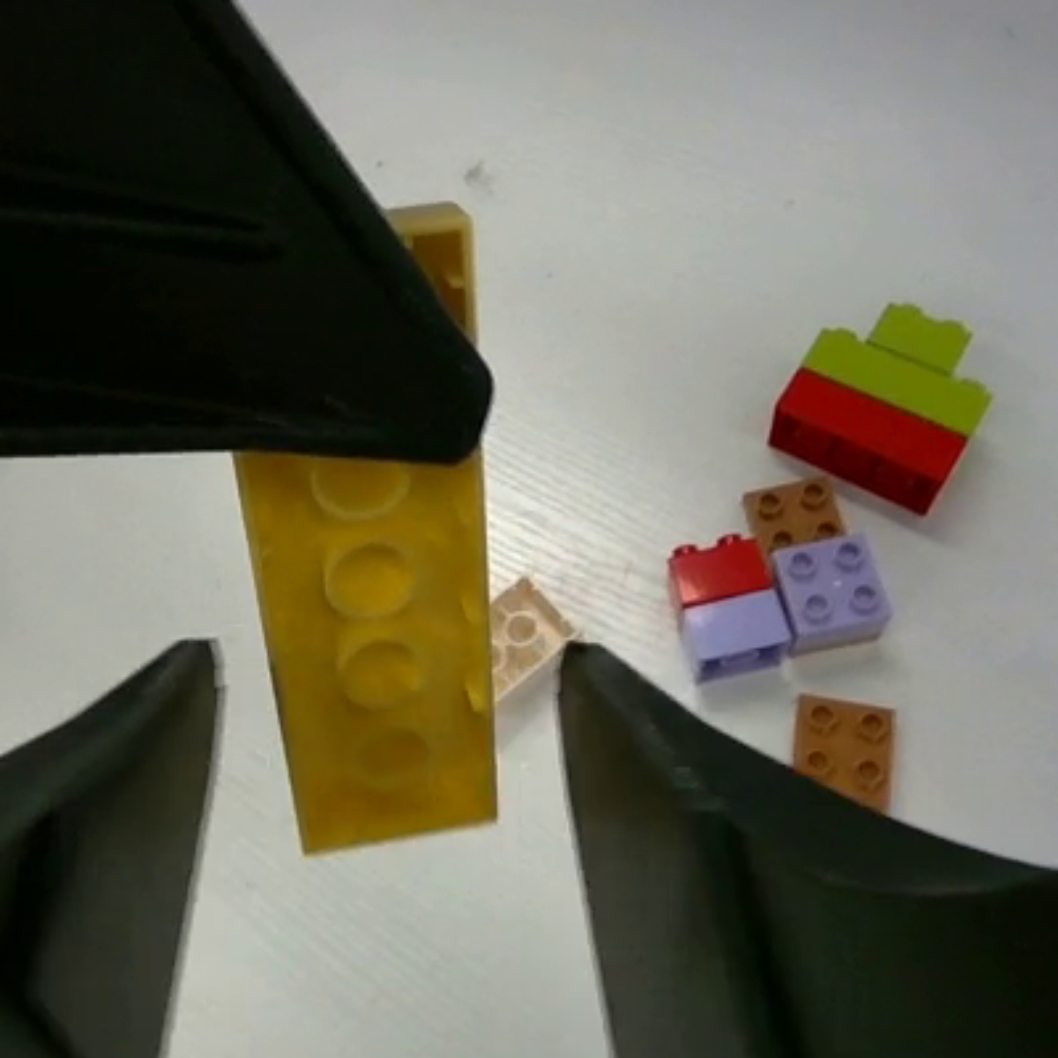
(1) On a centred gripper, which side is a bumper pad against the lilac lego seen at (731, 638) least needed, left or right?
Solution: left
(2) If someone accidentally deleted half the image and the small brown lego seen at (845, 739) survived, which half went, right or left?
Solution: left
